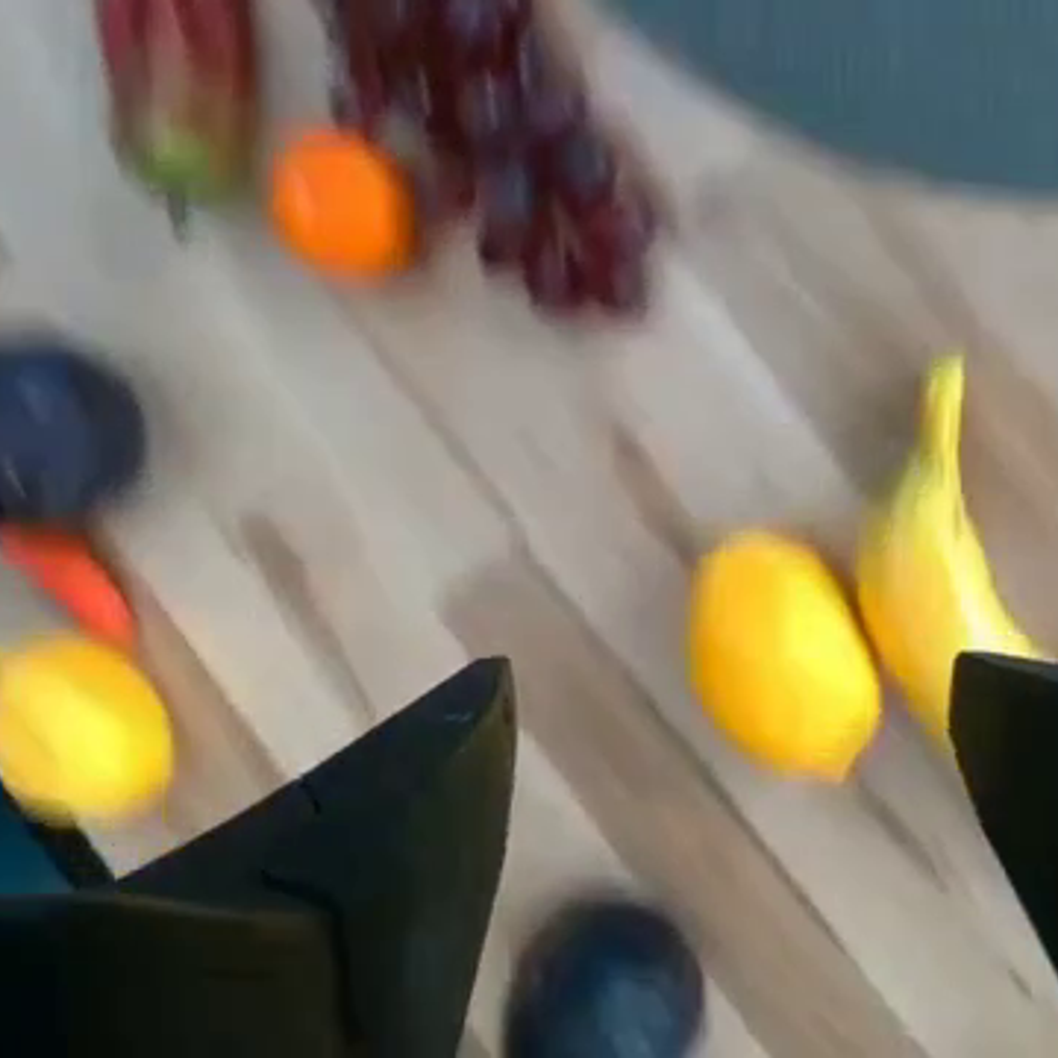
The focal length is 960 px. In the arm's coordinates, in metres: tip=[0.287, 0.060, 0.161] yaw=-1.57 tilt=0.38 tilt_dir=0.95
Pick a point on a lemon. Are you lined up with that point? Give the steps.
Lemon: at (786, 677)
Where the gripper would land: (869, 526)
Offset right in the image ≈ -0.017 m
Offset up in the image ≈ -0.036 m
Image right, in the arm's axes = (cos(yaw), sin(yaw)) = (cos(-1.57), sin(-1.57)) = (0.001, -1.000)
Image up, in the arm's axes = (-sin(yaw), cos(yaw)) = (1.000, 0.001)
Move = offset right × image right + offset up × image up = -0.017 × (0.001, -1.000) + (-0.036) × (1.000, 0.001) = (-0.036, 0.017) m
New position = tip + move = (0.287, 0.060) + (-0.036, 0.017) = (0.251, 0.077) m
Distance to move = √((-0.036)² + 0.017²) = 0.040 m
Lined up (within 0.02 m)? 0.040 ≥ 0.02, so no
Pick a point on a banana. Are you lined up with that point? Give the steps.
Banana: at (936, 615)
Where the gripper would land: (869, 526)
Offset right in the image ≈ 0.018 m
Offset up in the image ≈ -0.021 m
Image right, in the arm's axes = (cos(yaw), sin(yaw)) = (cos(-1.57), sin(-1.57)) = (0.001, -1.000)
Image up, in the arm's axes = (-sin(yaw), cos(yaw)) = (1.000, 0.001)
Move = offset right × image right + offset up × image up = 0.018 × (0.001, -1.000) + (-0.021) × (1.000, 0.001) = (-0.021, -0.018) m
New position = tip + move = (0.287, 0.060) + (-0.021, -0.018) = (0.266, 0.042) m
Distance to move = √((-0.021)² + (-0.018)²) = 0.028 m
Lined up (within 0.02 m)? 0.028 ≥ 0.02, so no
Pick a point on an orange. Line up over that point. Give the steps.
Orange: at (342, 189)
Where the gripper would land: (869, 526)
Offset right in the image ≈ -0.146 m
Offset up in the image ≈ 0.091 m
Image right, in the arm's axes = (cos(yaw), sin(yaw)) = (cos(-1.57), sin(-1.57)) = (0.001, -1.000)
Image up, in the arm's axes = (-sin(yaw), cos(yaw)) = (1.000, 0.001)
Move = offset right × image right + offset up × image up = -0.146 × (0.001, -1.000) + 0.091 × (1.000, 0.001) = (0.091, 0.146) m
New position = tip + move = (0.287, 0.060) + (0.091, 0.146) = (0.378, 0.206) m
Distance to move = √(0.091² + 0.146²) = 0.172 m
Lined up before the move (within 0.02 m)? 0.172 ≥ 0.02, so no
